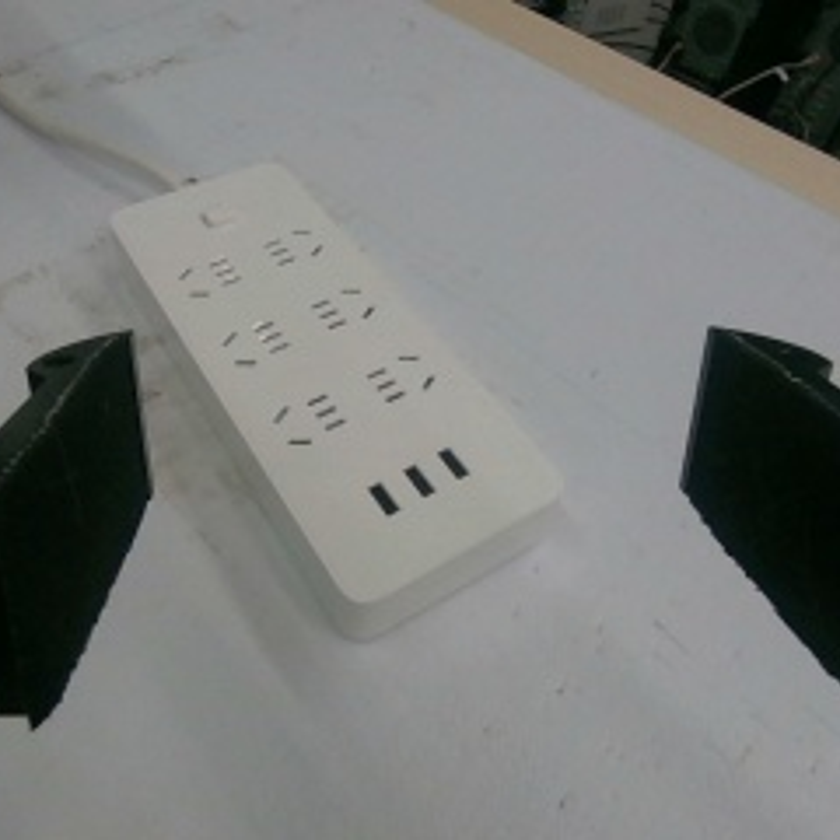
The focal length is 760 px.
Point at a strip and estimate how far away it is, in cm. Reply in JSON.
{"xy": [330, 386], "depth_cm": 26.9}
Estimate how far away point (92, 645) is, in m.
0.24
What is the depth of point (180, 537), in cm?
26.4
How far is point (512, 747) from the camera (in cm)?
22.7
